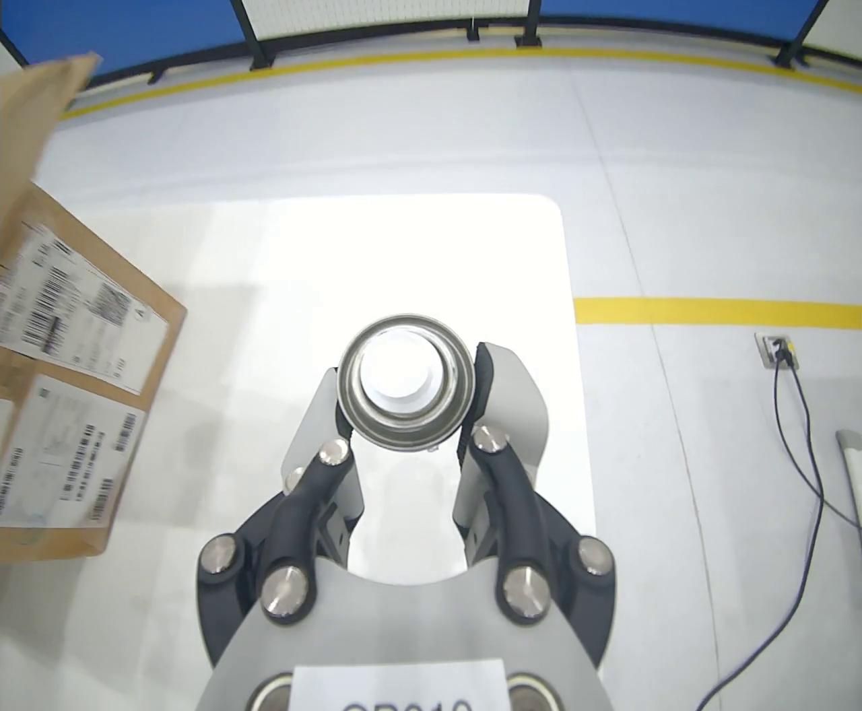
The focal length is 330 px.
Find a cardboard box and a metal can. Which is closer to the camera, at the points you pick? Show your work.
Cardboard box: pixel (88, 332), depth ≈ 23.0 cm
Metal can: pixel (405, 376), depth ≈ 8.7 cm
Depths: 8.7 < 23.0
Closer: metal can
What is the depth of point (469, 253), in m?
0.323
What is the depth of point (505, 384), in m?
0.096
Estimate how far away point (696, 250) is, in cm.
101.6
